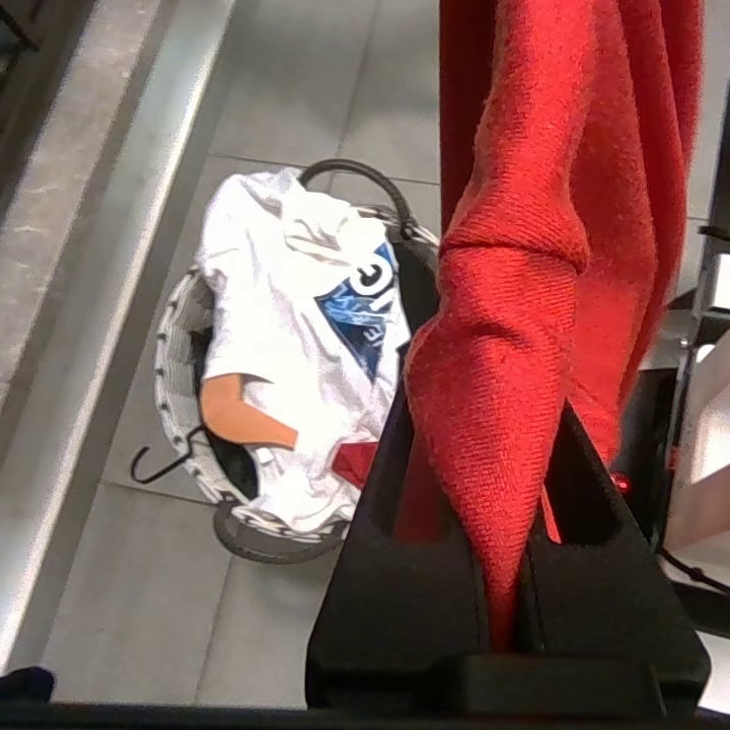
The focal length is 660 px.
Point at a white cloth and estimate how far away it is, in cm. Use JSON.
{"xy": [295, 257], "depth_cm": 75.9}
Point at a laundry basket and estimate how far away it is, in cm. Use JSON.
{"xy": [183, 368], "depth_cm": 79.8}
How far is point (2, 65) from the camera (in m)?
0.842
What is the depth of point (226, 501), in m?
0.724
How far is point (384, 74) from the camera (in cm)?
120.6
